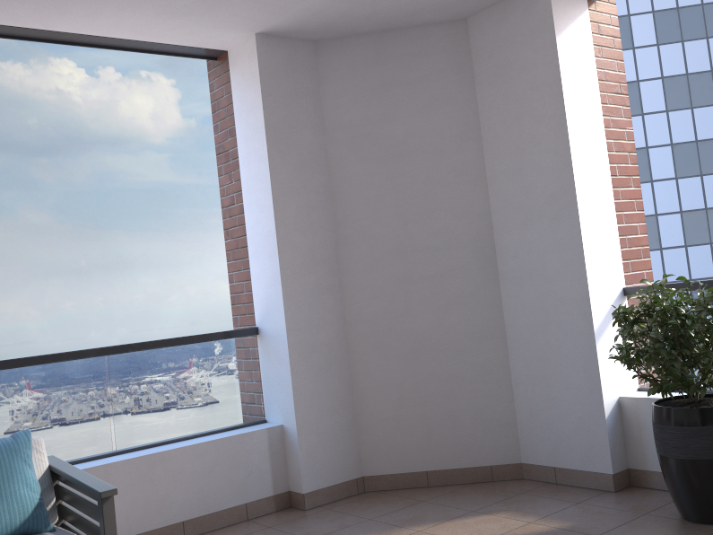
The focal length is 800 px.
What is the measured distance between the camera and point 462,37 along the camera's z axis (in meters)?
5.01

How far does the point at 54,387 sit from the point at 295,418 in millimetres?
1371

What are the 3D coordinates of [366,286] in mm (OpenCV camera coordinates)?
(63, 121, 5057)

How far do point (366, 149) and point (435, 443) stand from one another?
74.9 inches

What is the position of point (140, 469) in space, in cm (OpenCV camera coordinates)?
(-116, 108, 433)

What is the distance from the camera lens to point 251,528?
4.52 metres

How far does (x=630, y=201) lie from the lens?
188 inches

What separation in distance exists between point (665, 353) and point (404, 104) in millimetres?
2286

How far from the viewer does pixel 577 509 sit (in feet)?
13.7

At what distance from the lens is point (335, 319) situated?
16.5ft

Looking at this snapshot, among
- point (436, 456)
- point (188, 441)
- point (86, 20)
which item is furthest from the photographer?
point (436, 456)

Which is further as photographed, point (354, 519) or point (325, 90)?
point (325, 90)

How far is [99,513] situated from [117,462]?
1167 millimetres

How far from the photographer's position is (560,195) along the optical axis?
454 centimetres

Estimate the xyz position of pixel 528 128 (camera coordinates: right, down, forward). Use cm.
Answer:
(102, -82, 469)

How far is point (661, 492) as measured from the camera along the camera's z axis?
4.31m

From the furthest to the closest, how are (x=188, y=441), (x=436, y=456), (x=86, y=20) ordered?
(x=436, y=456), (x=188, y=441), (x=86, y=20)

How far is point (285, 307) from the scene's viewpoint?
15.8ft

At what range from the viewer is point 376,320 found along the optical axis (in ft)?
16.6

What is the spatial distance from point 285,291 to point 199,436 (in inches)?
39.2

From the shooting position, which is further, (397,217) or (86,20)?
(397,217)

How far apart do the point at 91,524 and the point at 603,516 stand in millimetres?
2430
